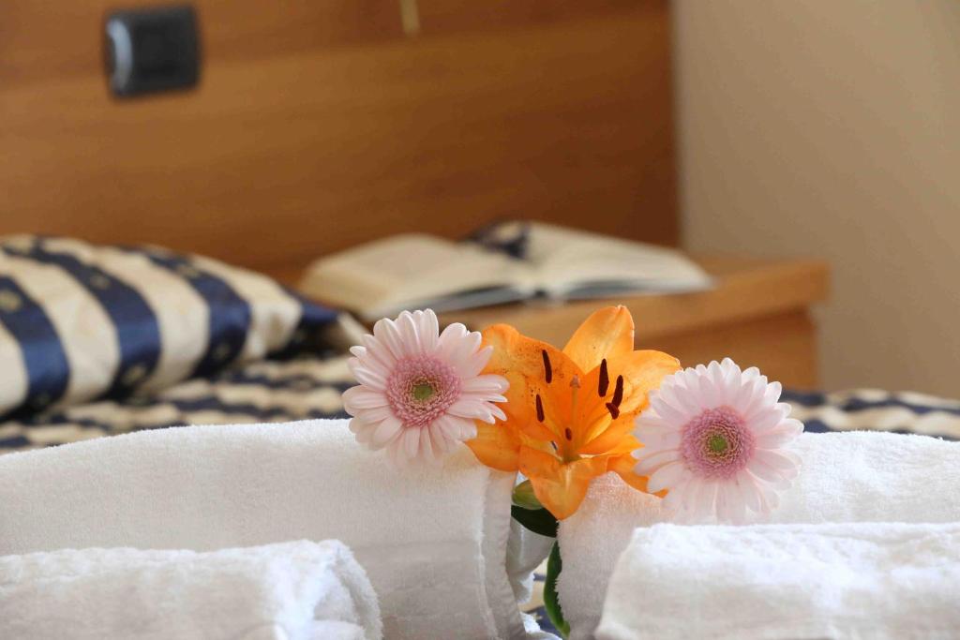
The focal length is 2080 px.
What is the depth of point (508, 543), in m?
1.27
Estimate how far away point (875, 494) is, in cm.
124.2
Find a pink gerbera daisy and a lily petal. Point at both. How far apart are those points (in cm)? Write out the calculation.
Pink gerbera daisy: at (718, 442), depth ~ 122.2 cm
Lily petal: at (560, 480), depth ~ 124.4 cm
Difference in the image plane ~ 9.5 cm
Depth difference = 124.4 - 122.2 = 2.2 cm
Distance = sqrt(difference in the image plane**2 + depth difference**2) = sqrt(9.5**2 + 2.2**2) = 9.8 cm
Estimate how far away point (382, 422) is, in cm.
125.7
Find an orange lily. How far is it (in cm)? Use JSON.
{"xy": [570, 406], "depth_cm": 126.5}
